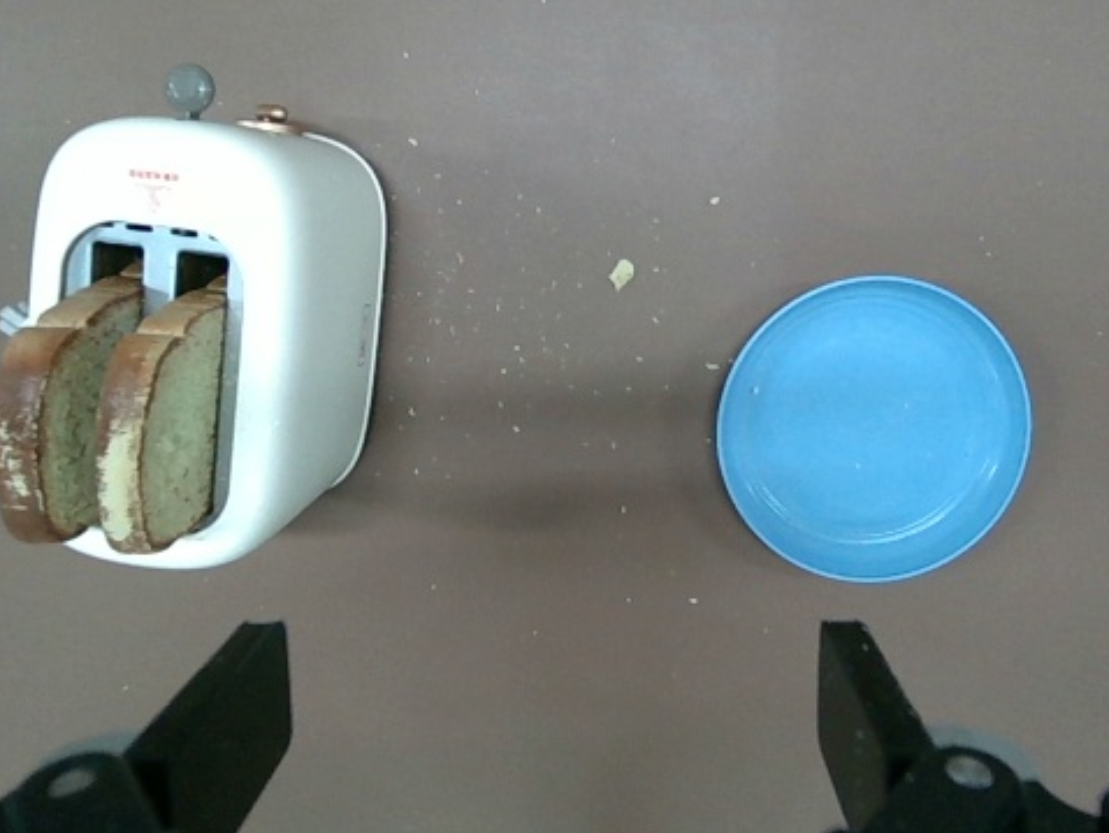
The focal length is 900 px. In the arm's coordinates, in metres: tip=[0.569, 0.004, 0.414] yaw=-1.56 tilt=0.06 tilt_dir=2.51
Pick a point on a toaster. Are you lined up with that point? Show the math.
Toaster: pixel (267, 207)
Spot straight below the gripper: (621, 306)
Error right in the picture ≈ -0.160 m
Error up in the picture ≈ 0.074 m
Picture right, in the arm's axes = (cos(yaw), sin(yaw)) = (cos(-1.56), sin(-1.56)) = (0.011, -1.000)
Picture up, in the arm's axes = (-sin(yaw), cos(yaw)) = (1.000, 0.011)
Move = error right × picture right + error up × picture up = -0.160 × (0.011, -1.000) + 0.074 × (1.000, 0.011) = (0.072, 0.161) m
Target = tip + move = (0.569, 0.004) + (0.072, 0.161) = (0.641, 0.165) m
Distance to move = √(0.072² + 0.161²) = 0.176 m
Lined up (within 0.02 m)? 0.176 ≥ 0.02, so no
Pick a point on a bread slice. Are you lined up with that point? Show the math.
Bread slice: pixel (45, 395)
Spot straight below the gripper: (621, 306)
Error right in the picture ≈ -0.228 m
Error up in the picture ≈ 0.001 m
Picture right, in the arm's axes = (cos(yaw), sin(yaw)) = (cos(-1.56), sin(-1.56)) = (0.011, -1.000)
Picture up, in the arm's axes = (-sin(yaw), cos(yaw)) = (1.000, 0.011)
Move = error right × picture right + error up × picture up = -0.228 × (0.011, -1.000) + 0.001 × (1.000, 0.011) = (-0.002, 0.228) m
Target = tip + move = (0.569, 0.004) + (-0.002, 0.228) = (0.567, 0.232) m
Distance to move = √((-0.002)² + 0.228²) = 0.228 m
Lined up (within 0.02 m)? 0.228 ≥ 0.02, so no
